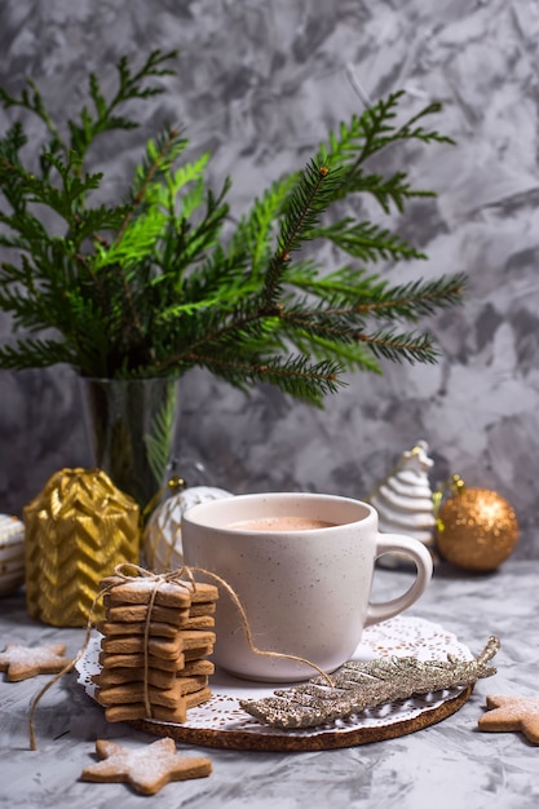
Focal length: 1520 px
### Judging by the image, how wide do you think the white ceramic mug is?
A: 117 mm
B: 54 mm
A

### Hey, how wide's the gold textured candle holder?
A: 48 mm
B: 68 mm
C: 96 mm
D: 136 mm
B

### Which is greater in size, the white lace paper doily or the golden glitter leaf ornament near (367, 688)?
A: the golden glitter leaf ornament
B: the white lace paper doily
B

